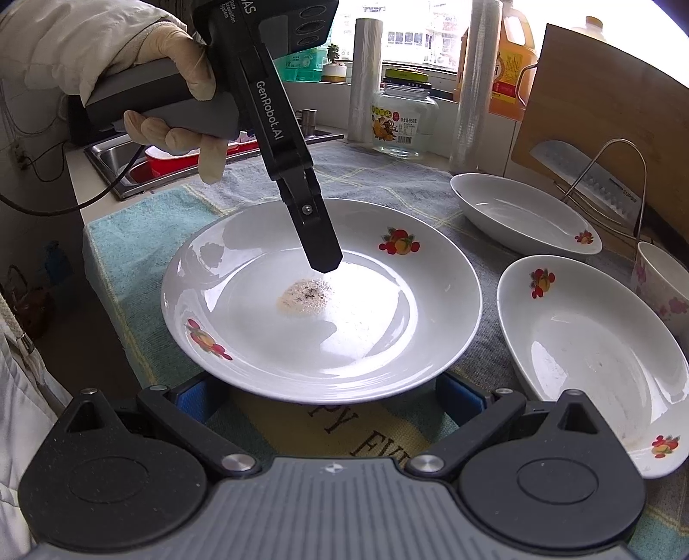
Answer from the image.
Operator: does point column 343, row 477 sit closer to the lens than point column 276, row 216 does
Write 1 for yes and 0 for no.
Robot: 1
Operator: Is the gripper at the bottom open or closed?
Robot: The gripper's jaws are spread apart, with the large plate between them.
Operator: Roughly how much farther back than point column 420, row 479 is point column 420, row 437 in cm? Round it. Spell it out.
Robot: Eight centimetres.
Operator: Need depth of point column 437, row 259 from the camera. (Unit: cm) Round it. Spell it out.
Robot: Twenty-one centimetres.
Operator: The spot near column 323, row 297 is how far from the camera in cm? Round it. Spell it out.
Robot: Twenty centimetres.
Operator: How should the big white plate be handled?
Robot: Grip it firmly by the rim and keep it level, since it looks breakable and has residue on it.
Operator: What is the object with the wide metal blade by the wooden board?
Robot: It is a large kitchen knife.
